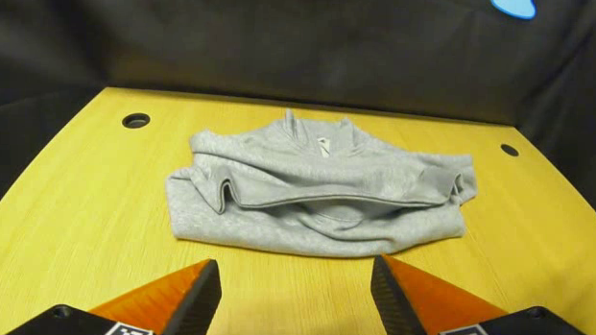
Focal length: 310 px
<question>So how far is the black cloth wall @ (263,41) from the grey zip-neck sweatshirt @ (316,195)? A rough figure will do.</question>
<answer>Just about 0.36 m.</answer>
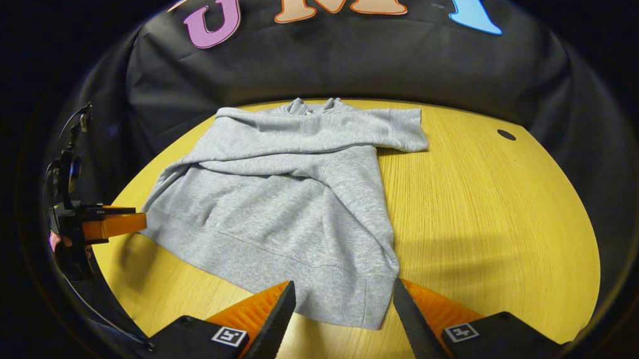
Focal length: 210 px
<question>So how far is the crossed sleeves @ (292,153) from pixel (500,155)? A rough figure will do.</question>
<answer>Just about 0.41 m.</answer>
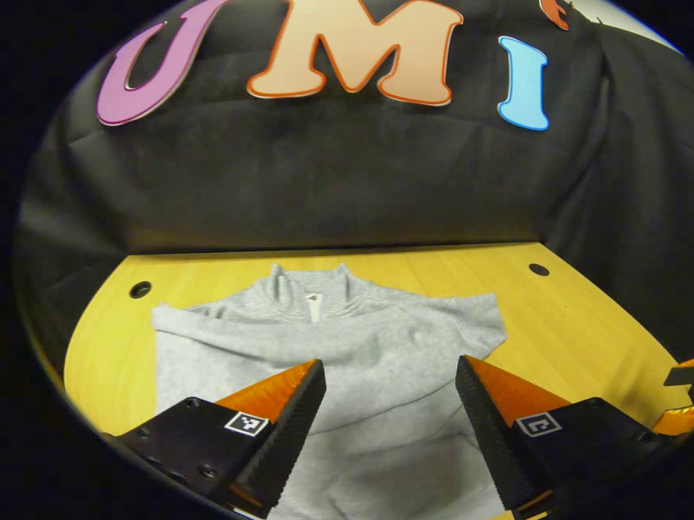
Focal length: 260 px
<question>So how far is the yellow table @ (586,322) from the grey sweatshirt @ (330,346)? A rough figure will do.</question>
<answer>Just about 0.46 m.</answer>
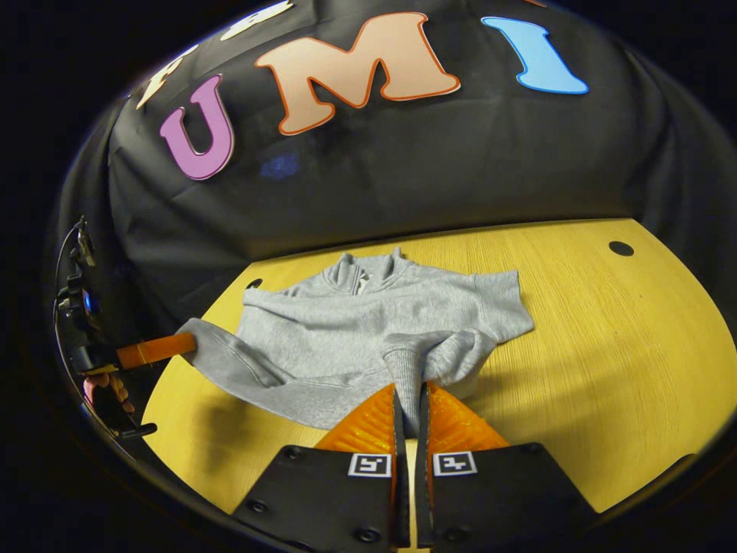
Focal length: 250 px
<question>So how far is the sweatshirt @ (349,330) from the table @ (610,346)? A rough figure will do.</question>
<answer>Just about 0.36 m.</answer>
